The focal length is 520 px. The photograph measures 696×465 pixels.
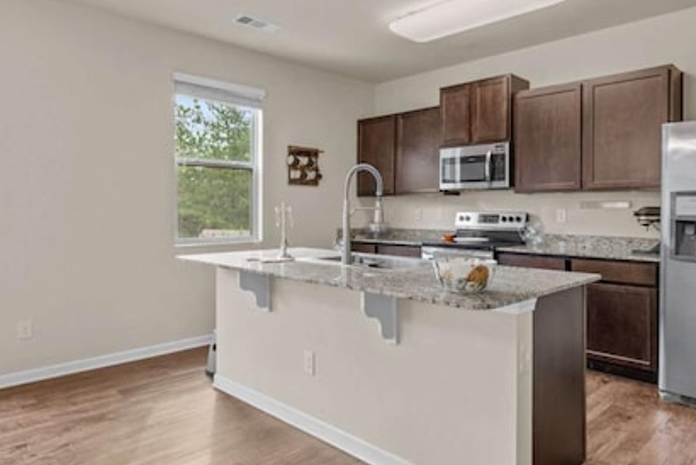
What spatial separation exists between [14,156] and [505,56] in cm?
401

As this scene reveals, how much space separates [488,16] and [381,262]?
1781 millimetres

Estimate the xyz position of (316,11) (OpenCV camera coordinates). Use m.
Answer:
(-0.22, -1.60, 3.73)

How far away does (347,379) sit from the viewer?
100 inches

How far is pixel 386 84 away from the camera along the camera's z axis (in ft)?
19.2

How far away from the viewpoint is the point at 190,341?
4448 millimetres

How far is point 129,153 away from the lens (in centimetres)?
401

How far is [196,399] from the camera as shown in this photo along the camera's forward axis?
128 inches

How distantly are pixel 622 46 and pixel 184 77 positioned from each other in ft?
11.4

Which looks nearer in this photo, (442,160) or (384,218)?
(442,160)

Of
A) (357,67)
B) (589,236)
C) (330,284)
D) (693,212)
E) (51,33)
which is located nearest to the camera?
(330,284)

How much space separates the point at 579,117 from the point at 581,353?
7.37 feet

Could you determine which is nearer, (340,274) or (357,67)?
(340,274)

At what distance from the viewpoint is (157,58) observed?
13.5 ft

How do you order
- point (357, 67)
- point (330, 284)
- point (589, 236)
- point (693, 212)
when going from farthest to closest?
point (357, 67) > point (589, 236) > point (693, 212) > point (330, 284)

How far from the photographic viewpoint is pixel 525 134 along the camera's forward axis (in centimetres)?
431

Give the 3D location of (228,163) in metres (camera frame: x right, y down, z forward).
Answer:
(-1.07, -0.62, 4.68)

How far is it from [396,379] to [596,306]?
6.63 feet

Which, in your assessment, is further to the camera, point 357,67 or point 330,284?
point 357,67

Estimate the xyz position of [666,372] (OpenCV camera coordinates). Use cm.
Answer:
(193, 84, 318)

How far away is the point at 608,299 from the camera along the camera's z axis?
358 cm

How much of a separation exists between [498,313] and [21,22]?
3519mm

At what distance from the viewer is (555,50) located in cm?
439
